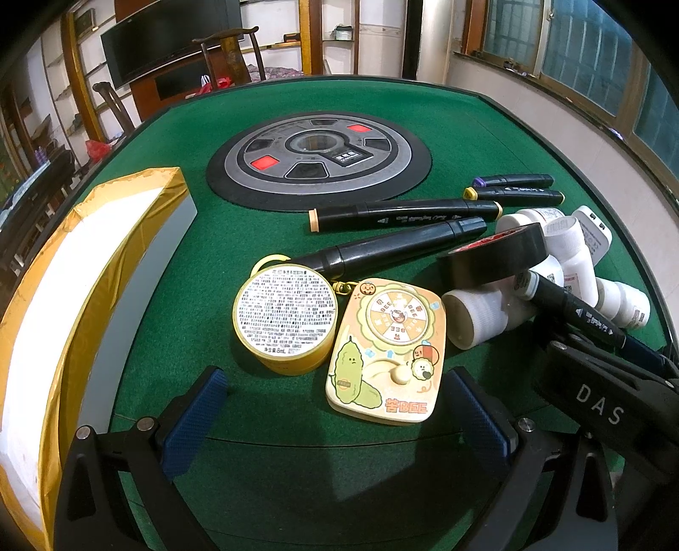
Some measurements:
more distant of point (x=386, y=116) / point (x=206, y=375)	Point (x=386, y=116).
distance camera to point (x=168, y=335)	12.3 centimetres.
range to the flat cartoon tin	9.9 centimetres.
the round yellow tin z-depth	9.3 centimetres.
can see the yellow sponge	No.
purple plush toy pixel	Can't see any purple plush toy.
